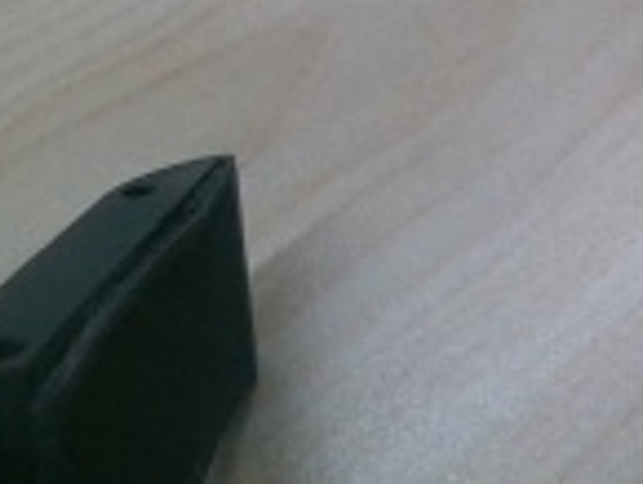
Q1. How far does the point at (x=104, y=392) lie from the point of view of this shot (inches)?
A1. 2.8

Q2. I'd like to know which is nearer the camera: the point at (x=99, y=99) or the point at (x=254, y=455).
A2. point at (x=254, y=455)

Q3. How far is the point at (x=99, y=99) away from the point at (x=640, y=330) (inches)?
A3. 2.8

Q4. Please compute the straight-line distance between the point at (x=254, y=455) and the point at (x=365, y=73). Answer in inches.
A4. 1.9

Q5. hey which is further back, the point at (x=640, y=330) or the point at (x=166, y=77)
A5. point at (x=166, y=77)

